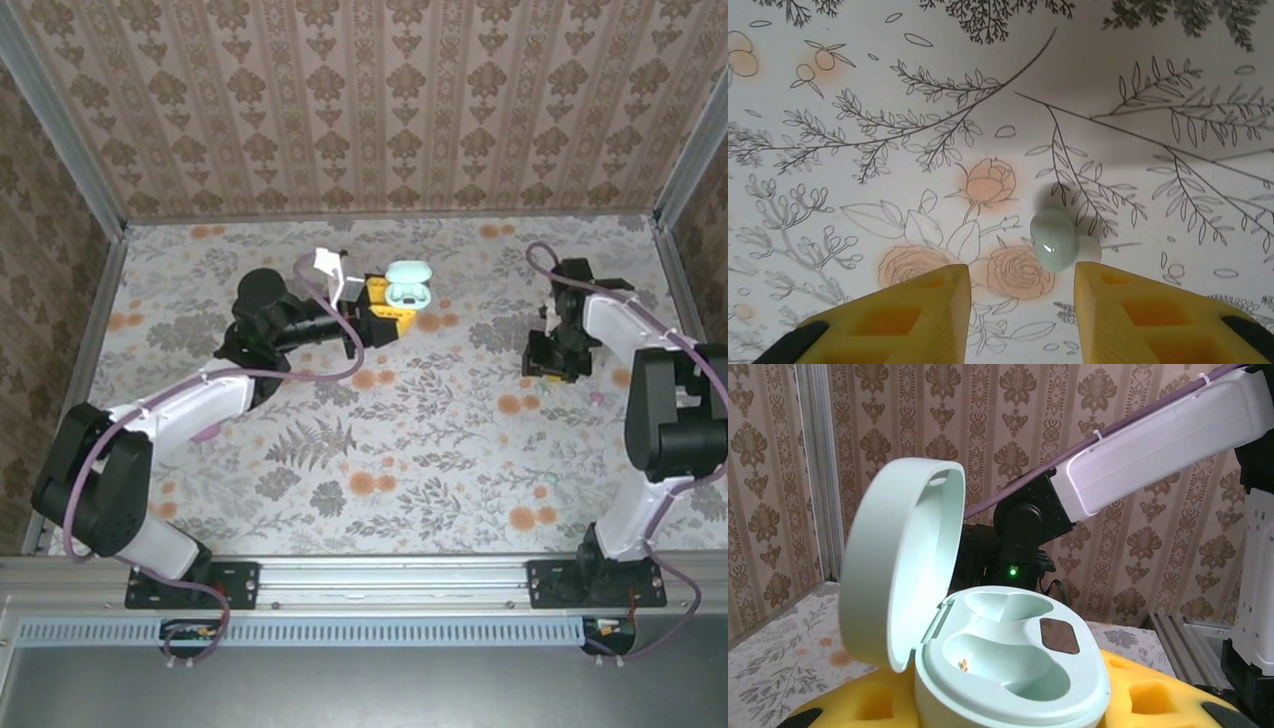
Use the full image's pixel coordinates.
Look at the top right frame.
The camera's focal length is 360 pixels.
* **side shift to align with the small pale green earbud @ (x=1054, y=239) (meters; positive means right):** 0.010
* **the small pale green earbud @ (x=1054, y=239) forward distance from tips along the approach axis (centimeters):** 2.0
